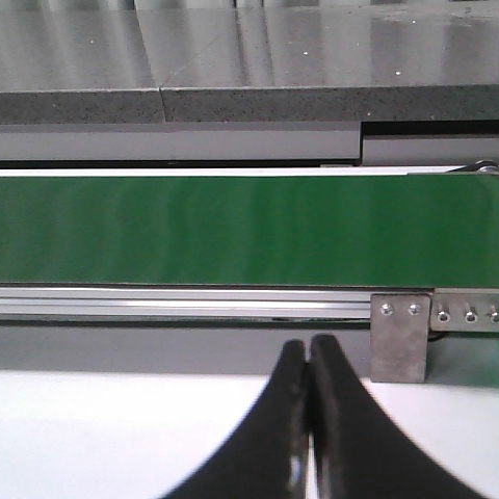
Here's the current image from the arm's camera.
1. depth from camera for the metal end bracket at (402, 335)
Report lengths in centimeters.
30.1
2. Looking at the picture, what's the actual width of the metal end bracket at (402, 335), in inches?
1.3
